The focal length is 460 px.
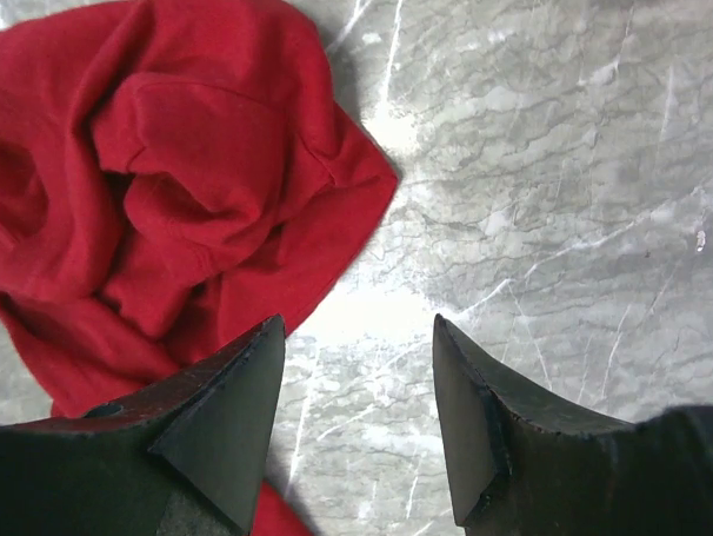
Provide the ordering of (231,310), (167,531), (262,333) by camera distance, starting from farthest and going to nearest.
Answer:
(231,310) → (262,333) → (167,531)

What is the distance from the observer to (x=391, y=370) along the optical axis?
257 millimetres

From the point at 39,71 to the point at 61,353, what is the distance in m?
0.16

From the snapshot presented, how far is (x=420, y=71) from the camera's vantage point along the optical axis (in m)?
0.22

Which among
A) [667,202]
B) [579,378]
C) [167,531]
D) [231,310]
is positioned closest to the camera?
[167,531]

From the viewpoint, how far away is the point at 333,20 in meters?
0.23

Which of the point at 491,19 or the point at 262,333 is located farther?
the point at 491,19

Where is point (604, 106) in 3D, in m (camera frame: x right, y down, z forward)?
(0.108, -0.070, 0.196)

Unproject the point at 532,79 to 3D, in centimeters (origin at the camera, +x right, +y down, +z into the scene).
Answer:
(7.8, -8.4, 20.3)

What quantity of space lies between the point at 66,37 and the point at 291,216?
6.28 inches

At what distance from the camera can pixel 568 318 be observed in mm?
220

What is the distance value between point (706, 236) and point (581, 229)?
2.00 inches

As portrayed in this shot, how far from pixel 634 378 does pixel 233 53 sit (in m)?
0.24

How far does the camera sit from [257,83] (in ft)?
0.67

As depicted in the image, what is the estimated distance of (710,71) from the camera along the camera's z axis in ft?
0.59

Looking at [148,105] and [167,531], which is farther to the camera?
[148,105]

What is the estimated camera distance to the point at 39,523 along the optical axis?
0.157 ft

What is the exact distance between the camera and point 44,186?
284mm

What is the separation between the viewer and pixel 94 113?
23.5 cm

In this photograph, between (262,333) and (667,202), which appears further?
(667,202)

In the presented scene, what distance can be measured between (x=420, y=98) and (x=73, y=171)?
0.18 metres

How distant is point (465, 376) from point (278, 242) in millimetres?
167

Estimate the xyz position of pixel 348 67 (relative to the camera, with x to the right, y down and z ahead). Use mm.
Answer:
(-4, -98, 227)
